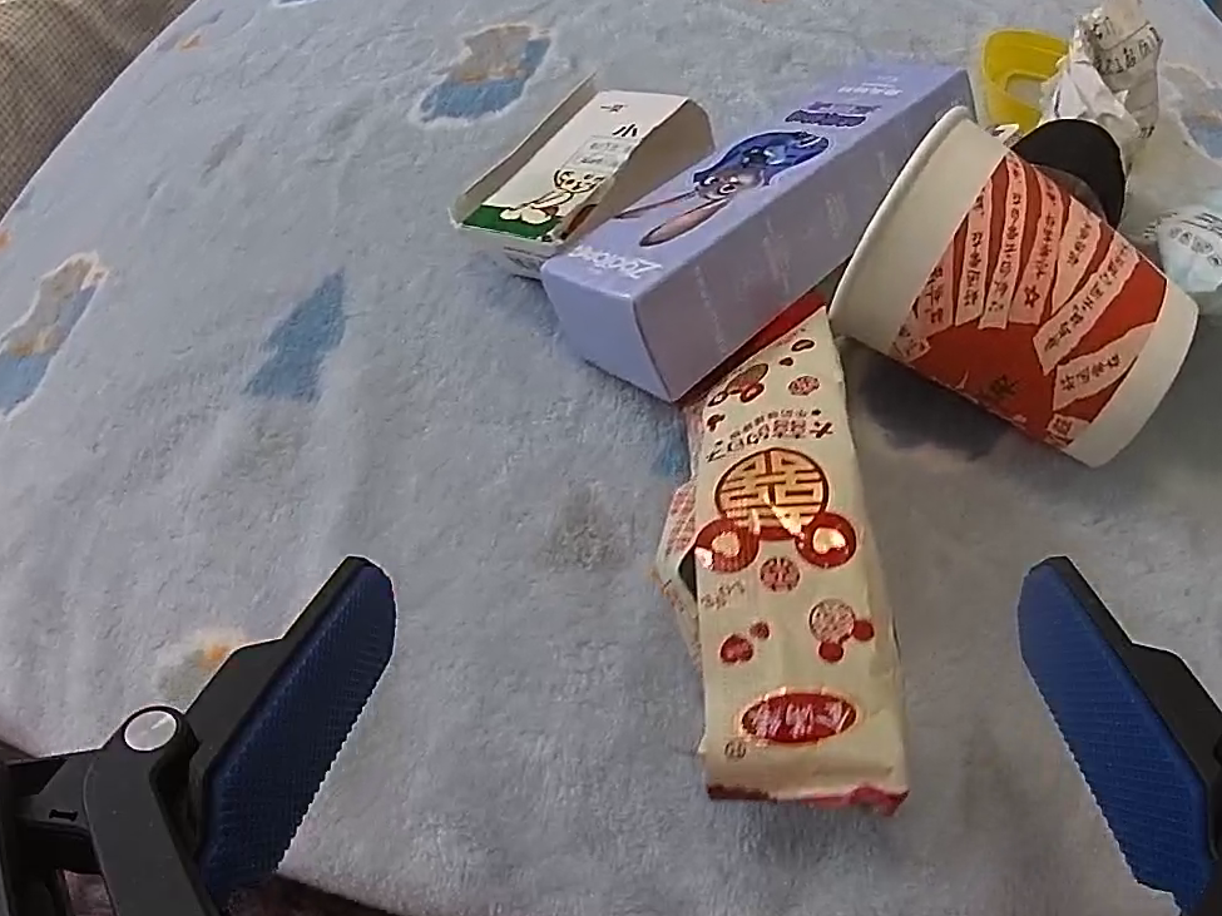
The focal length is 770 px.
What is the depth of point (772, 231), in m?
0.194
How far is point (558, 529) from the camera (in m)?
0.185
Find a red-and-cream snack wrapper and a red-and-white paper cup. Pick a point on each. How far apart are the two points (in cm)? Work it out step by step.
Red-and-cream snack wrapper: at (801, 684), depth ≈ 12.2 cm
Red-and-white paper cup: at (983, 277), depth ≈ 16.5 cm
Gap across the image ≈ 8.7 cm
Depth gap = 16.5 − 12.2 = 4.3 cm
Total distance = √(gap across the image² + depth gap²) = √(8.7² + 4.3²) = 9.7 cm
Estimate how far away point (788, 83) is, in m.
0.302
